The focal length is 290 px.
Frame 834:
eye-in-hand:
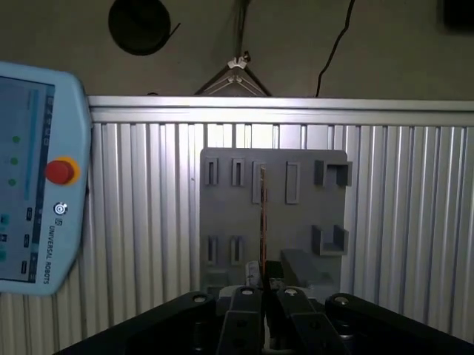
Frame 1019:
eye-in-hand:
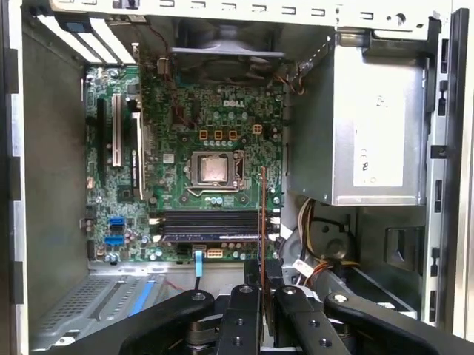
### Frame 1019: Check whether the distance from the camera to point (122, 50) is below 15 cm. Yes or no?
No.

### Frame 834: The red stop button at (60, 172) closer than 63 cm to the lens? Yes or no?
Yes.

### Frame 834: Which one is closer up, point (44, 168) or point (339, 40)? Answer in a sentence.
Point (44, 168) is in front.

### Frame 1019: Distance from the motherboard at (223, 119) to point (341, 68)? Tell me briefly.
About 17.0 cm.

